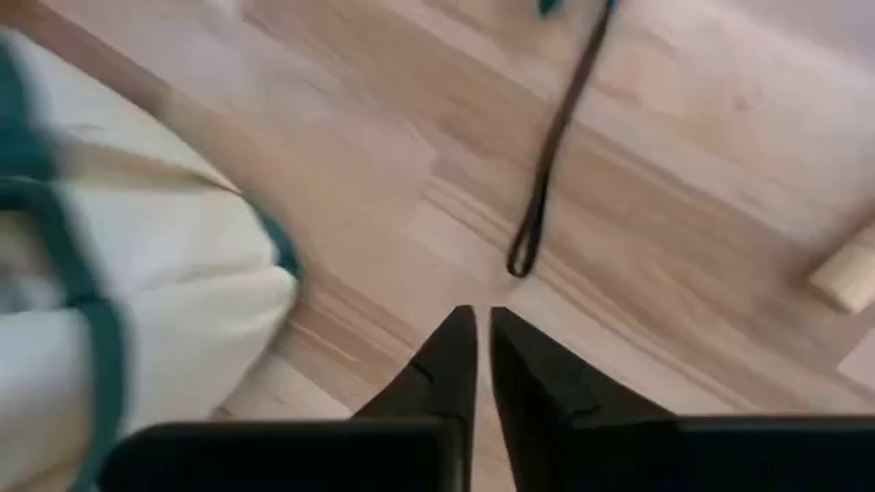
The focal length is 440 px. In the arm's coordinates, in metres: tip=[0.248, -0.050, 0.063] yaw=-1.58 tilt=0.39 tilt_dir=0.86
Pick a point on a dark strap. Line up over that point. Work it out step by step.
Dark strap: pixel (527, 239)
Going straight down, the gripper lands at: (529, 270)
Offset right in the image ≈ -0.001 m
Offset up in the image ≈ 0.013 m
Image right, in the arm's axes = (cos(yaw), sin(yaw)) = (cos(-1.58), sin(-1.58)) = (-0.009, -1.000)
Image up, in the arm's axes = (-sin(yaw), cos(yaw)) = (1.000, -0.009)
Move = offset right · image right + offset up · image up = -0.001 · (-0.009, -1.000) + 0.013 · (1.000, -0.009) = (0.013, 0.001) m
Goal = tip + move = (0.248, -0.050) + (0.013, 0.001) = (0.261, -0.049) m
Length of the move = √(0.013² + 0.001²) = 0.013 m
Lined up before moving (within 0.02 m)? 0.013 < 0.02, so yes
